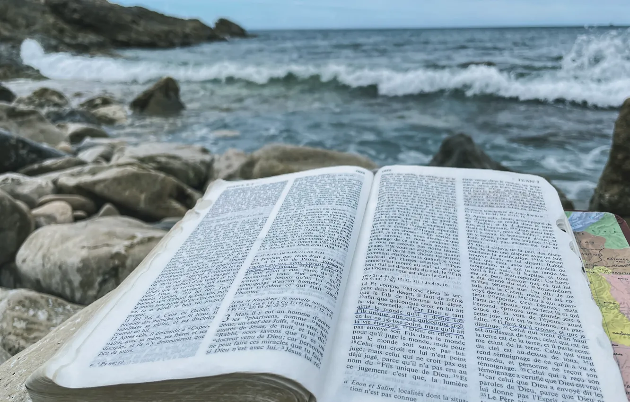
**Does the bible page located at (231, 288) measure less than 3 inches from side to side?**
Nope.

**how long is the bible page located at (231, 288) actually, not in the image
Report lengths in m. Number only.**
0.200

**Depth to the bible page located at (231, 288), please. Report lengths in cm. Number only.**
29.8

